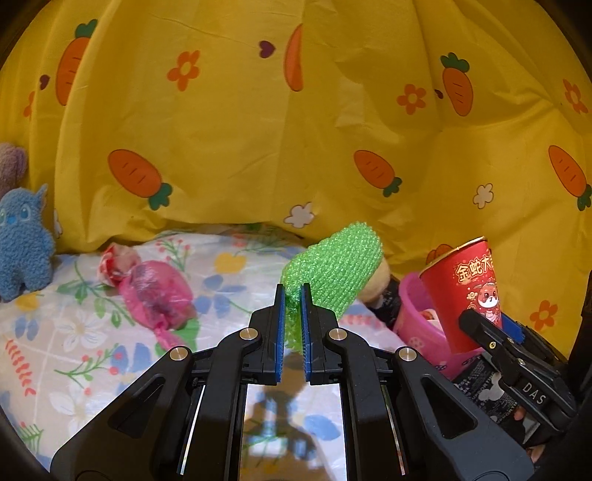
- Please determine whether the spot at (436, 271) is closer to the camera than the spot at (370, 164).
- Yes
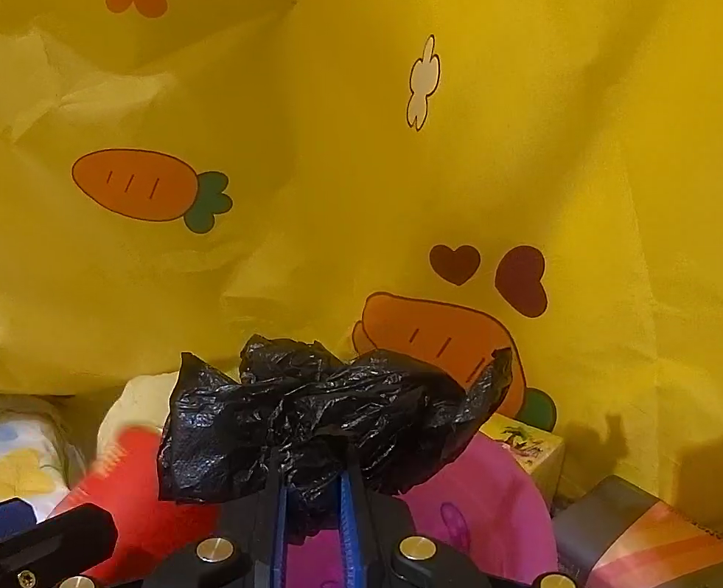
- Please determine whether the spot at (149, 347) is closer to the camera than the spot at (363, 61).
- No
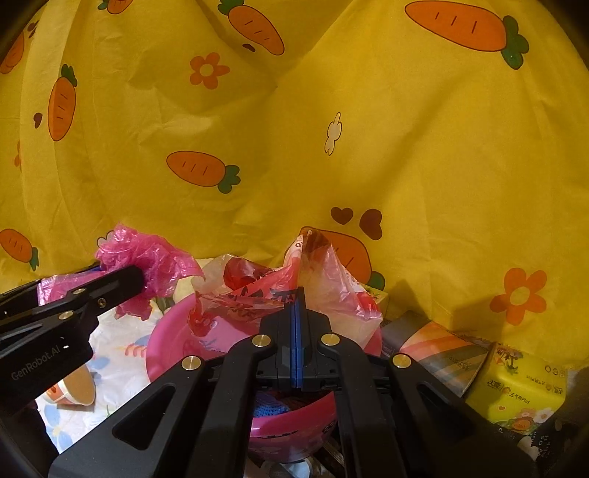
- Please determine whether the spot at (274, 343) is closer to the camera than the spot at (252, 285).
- Yes
